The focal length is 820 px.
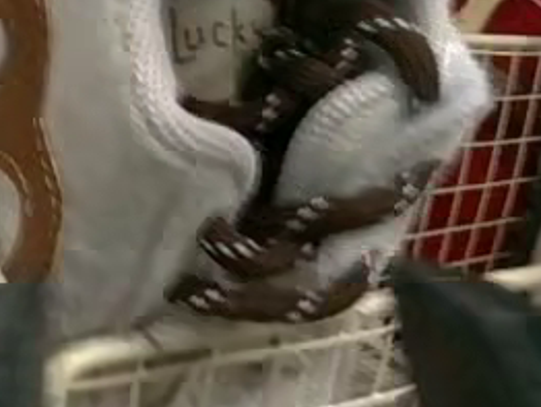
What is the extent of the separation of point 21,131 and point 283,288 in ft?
0.143

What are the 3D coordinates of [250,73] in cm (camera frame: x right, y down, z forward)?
(-0.3, -1.9, 12.0)

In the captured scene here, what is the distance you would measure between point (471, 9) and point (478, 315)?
0.201m

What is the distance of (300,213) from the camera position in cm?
11.4

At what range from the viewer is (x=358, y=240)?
4.78 inches

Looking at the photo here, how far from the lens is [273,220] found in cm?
11.5

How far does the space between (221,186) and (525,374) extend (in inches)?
1.70

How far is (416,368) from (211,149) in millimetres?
36

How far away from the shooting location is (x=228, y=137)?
0.101 meters

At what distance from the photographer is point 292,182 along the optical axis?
0.378ft

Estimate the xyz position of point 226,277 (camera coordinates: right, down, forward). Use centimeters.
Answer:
(-0.6, 1.0, 11.2)

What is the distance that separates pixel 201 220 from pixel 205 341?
2.6 cm

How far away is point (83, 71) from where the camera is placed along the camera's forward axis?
0.334 feet

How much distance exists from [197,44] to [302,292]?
3.9 centimetres

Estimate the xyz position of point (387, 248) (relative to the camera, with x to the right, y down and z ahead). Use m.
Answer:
(0.017, 0.007, 0.126)

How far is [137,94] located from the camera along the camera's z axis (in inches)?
3.78

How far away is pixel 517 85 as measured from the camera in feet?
0.868

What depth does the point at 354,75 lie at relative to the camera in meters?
0.115
